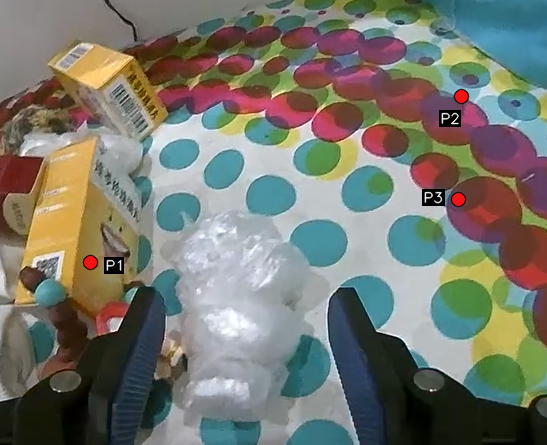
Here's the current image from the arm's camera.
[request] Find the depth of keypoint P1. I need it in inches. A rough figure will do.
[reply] 6
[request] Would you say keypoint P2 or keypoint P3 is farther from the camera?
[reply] keypoint P2
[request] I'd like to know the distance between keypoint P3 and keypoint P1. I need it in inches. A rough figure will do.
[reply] 6
